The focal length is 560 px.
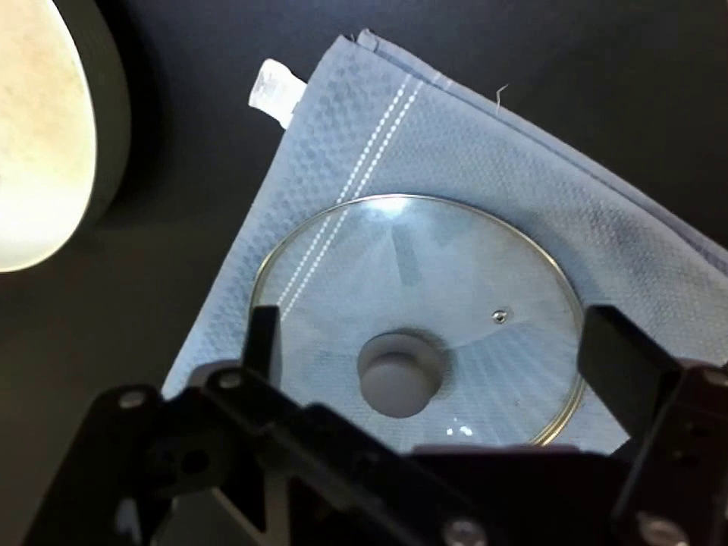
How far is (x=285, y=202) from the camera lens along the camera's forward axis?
41.4 centimetres

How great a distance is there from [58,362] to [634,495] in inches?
23.01

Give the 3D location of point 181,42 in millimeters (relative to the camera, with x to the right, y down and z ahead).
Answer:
(-127, -160, 381)

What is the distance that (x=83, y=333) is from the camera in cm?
52.0

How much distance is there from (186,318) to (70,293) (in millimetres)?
118

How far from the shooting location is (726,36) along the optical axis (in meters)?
0.321

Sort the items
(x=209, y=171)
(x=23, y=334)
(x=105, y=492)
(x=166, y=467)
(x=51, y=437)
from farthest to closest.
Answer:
(x=51, y=437) > (x=23, y=334) > (x=209, y=171) > (x=166, y=467) > (x=105, y=492)

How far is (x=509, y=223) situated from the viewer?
386 millimetres

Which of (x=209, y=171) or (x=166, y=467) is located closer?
(x=166, y=467)

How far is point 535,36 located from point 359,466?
0.323 meters

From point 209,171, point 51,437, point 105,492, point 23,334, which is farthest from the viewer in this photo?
point 51,437

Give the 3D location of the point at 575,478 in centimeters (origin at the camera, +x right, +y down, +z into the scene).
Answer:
(3.4, 3.3, 9.3)

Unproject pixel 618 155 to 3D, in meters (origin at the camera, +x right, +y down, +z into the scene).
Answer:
(0.158, -0.073, 0.358)

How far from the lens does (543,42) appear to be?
339 mm

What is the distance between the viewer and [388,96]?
14.38 inches

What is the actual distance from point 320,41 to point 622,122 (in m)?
0.195

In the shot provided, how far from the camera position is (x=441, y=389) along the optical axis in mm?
457

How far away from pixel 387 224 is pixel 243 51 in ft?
0.509

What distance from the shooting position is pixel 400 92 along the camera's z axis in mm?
363

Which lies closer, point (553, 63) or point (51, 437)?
point (553, 63)

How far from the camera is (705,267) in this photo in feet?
1.180

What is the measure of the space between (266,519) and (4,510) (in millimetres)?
774

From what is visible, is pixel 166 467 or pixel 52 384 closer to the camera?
pixel 166 467
